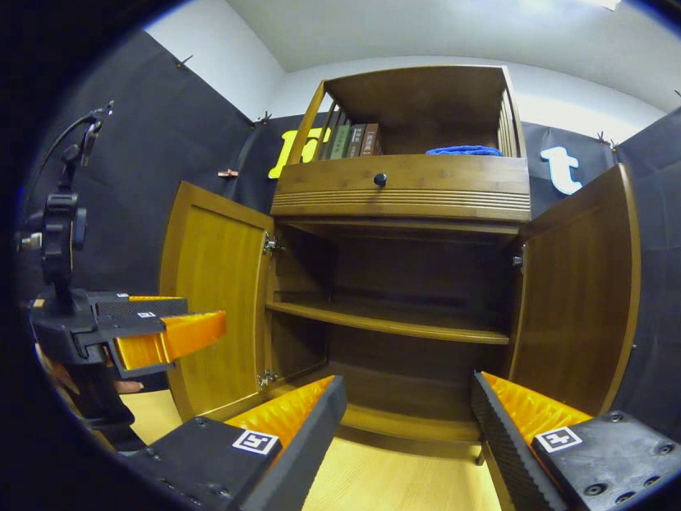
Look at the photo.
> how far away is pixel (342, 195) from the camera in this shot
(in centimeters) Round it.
roughly 53 cm
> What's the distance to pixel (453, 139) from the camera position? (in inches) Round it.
roughly 32 in
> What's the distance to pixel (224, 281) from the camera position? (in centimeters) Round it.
roughly 49 cm
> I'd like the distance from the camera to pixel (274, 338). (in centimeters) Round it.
roughly 61 cm
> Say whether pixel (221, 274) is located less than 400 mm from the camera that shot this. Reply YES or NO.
NO
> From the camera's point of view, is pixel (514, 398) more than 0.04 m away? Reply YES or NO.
YES
